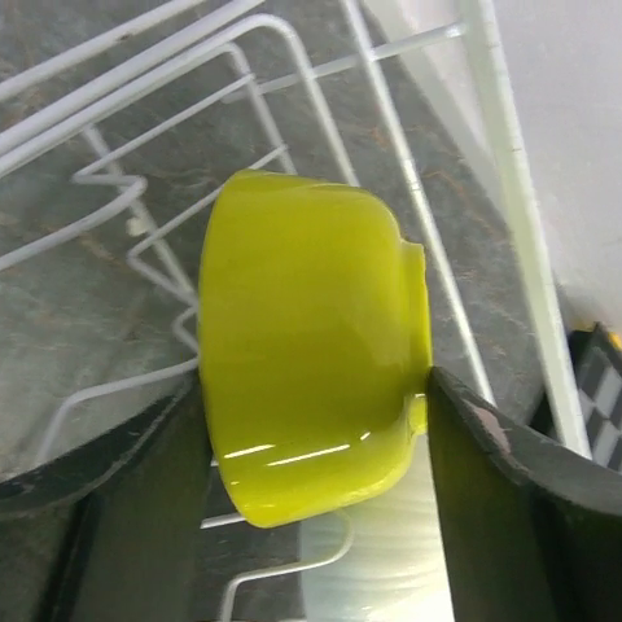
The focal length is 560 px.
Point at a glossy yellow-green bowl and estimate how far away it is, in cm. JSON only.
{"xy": [312, 311], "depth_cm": 12.7}
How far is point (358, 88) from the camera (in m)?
0.27
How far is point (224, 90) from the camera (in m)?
0.23
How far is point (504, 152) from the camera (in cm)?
16.8
